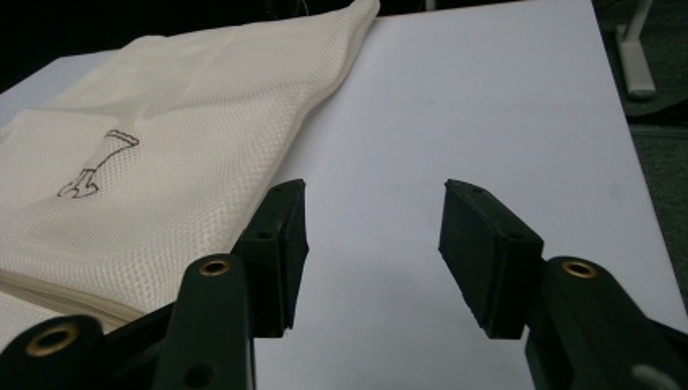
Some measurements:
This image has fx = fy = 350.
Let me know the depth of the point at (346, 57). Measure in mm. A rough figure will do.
322
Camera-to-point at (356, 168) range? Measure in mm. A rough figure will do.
235
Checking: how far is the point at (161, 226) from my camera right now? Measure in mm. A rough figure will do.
208
